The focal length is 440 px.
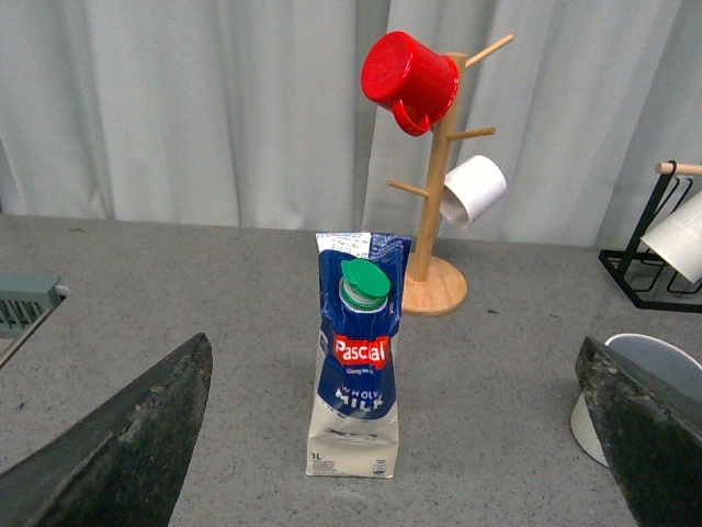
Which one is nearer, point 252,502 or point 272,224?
point 252,502

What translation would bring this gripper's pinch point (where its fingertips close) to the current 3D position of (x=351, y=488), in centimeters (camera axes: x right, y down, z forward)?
(-1.0, 16.0, 25.7)

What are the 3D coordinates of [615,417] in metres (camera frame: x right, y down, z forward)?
(0.053, 0.029, 0.086)

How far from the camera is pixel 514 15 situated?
52.7cm

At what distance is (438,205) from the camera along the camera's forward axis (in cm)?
52.2

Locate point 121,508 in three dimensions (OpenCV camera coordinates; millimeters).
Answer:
(-36, 37, 68)

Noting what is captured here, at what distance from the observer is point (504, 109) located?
0.59 metres

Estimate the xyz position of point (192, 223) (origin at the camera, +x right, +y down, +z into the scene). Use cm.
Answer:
(-25.8, -7.7, 71.1)

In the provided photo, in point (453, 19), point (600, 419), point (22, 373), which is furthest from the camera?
point (453, 19)

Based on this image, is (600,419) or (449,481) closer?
(600,419)

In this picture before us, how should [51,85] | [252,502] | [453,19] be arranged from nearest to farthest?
[252,502] → [453,19] → [51,85]

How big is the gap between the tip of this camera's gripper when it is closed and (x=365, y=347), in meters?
0.17

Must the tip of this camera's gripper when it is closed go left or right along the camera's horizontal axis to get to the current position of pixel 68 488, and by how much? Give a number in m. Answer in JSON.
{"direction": "left", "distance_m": 0.048}

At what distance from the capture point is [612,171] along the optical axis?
64.9cm

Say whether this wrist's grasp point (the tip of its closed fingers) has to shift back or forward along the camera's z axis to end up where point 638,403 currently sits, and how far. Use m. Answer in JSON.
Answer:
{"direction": "back", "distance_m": 0.022}

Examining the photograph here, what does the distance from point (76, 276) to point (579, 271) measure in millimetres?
715

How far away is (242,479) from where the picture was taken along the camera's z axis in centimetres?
36.1

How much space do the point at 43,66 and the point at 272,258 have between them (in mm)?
401

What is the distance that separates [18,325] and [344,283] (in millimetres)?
520

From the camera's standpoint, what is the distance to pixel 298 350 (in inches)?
19.22

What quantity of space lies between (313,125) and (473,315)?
33.9cm

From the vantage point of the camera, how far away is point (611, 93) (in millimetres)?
582

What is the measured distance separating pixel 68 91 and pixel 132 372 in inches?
16.96

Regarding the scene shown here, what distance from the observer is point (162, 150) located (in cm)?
64.6

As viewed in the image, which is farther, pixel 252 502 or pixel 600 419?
pixel 252 502

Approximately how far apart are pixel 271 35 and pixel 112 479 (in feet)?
1.98

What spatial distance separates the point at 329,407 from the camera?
0.30 m
